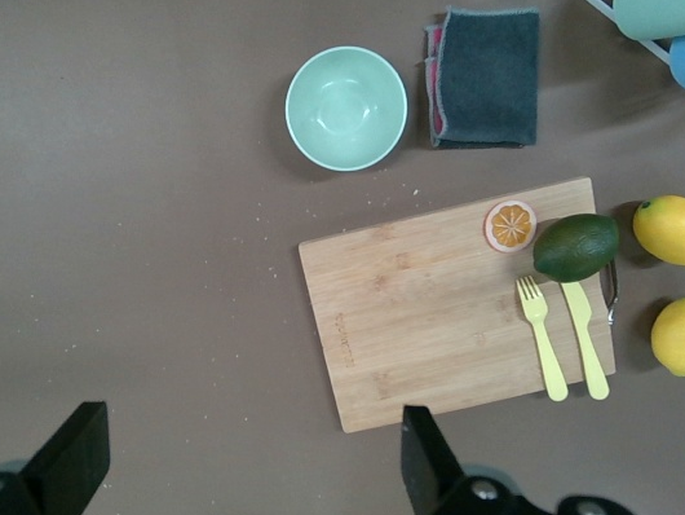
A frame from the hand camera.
> In physical terms, which is narrower: the mint bowl at pixel x=345, y=96 or the orange slice?
the orange slice
> To drag the mint bowl at pixel x=345, y=96 across to the orange slice, does it go up or down in the image?
down
> Looking at the picture, would you say the mint bowl at pixel x=345, y=96 is left or right of the orange slice?
left
> Looking from the mint bowl at pixel x=345, y=96 in the image, is the cutting board at pixel x=420, y=320 up or down?
down
